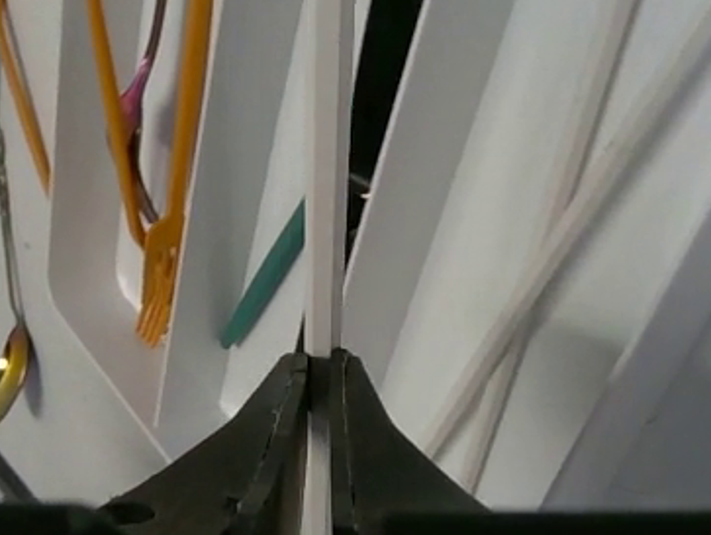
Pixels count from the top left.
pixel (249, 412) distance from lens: 4 in
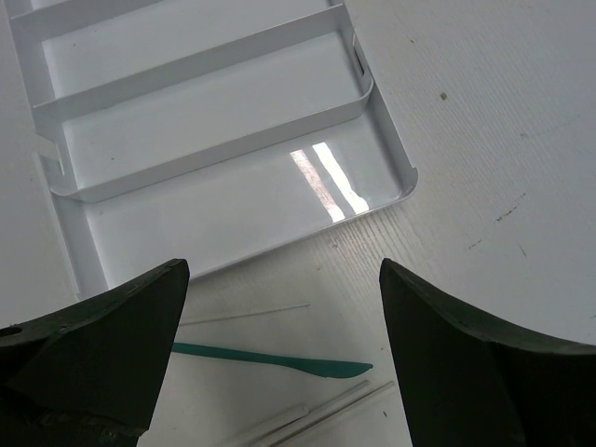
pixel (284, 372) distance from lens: 12 in
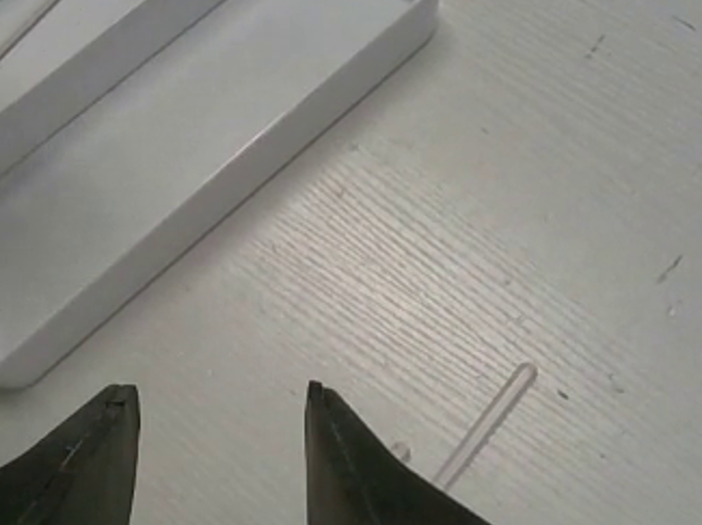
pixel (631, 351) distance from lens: 14 in
